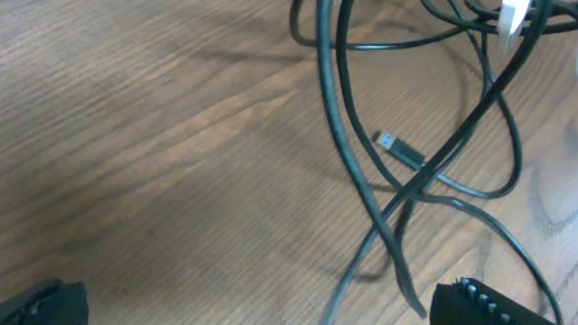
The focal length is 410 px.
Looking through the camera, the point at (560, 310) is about 310 millimetres away.
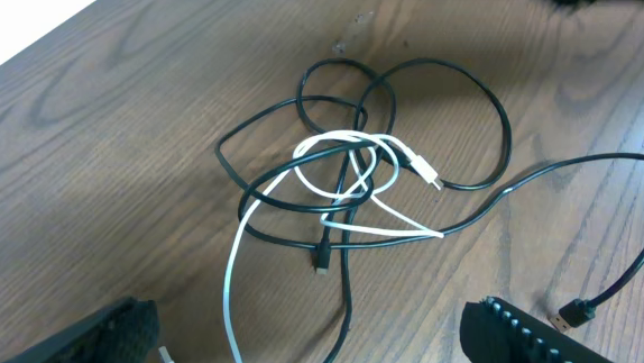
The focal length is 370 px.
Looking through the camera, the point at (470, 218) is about 317 millimetres away.
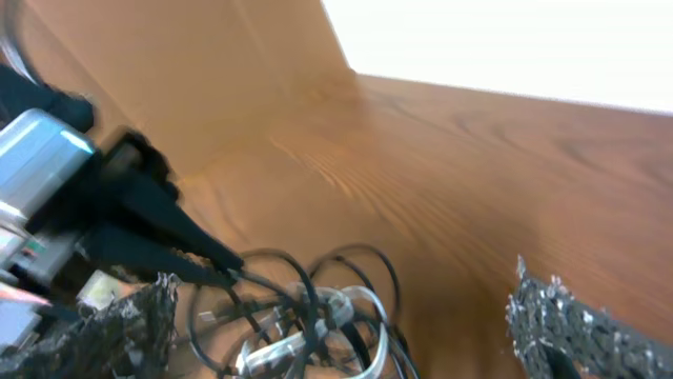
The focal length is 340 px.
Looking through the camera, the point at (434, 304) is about 377 millimetres away.
